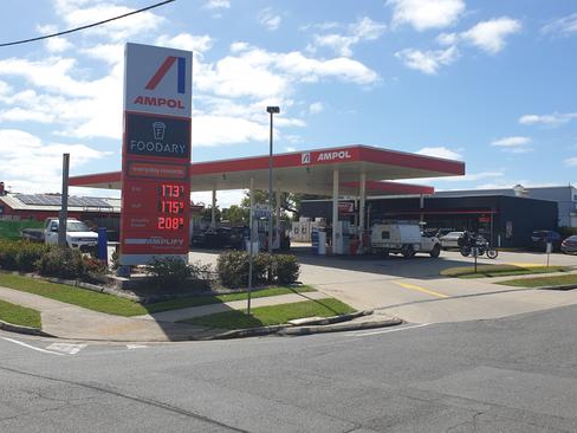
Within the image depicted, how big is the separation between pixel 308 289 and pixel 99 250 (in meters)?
8.69

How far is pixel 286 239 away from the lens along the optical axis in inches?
1643

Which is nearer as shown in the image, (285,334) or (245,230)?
(285,334)

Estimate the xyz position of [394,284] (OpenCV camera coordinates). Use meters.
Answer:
(3.76, 2.42, 23.40)

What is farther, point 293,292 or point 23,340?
point 293,292

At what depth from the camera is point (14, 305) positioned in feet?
54.7

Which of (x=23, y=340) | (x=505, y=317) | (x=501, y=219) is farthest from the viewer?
(x=501, y=219)

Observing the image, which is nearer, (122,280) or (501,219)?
(122,280)

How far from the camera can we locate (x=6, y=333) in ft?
45.7

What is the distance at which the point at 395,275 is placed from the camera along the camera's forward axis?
2682cm

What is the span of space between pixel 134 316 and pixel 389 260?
67.5 feet

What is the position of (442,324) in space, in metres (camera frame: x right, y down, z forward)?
(3.48, 2.44, 14.88)

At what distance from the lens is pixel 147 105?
1895 cm

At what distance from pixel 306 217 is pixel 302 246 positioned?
60.8 feet

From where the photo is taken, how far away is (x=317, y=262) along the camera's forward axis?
32.5 metres

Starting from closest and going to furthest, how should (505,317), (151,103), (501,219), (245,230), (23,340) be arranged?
(23,340)
(505,317)
(151,103)
(245,230)
(501,219)

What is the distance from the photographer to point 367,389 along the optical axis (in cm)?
793

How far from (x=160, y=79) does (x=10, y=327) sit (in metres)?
8.38

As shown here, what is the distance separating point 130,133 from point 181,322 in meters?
6.44

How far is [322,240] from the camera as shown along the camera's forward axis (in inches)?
1477

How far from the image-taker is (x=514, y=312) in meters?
17.1

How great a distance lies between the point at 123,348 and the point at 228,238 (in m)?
31.0

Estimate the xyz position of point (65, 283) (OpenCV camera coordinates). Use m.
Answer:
(-7.08, 2.12, 20.66)
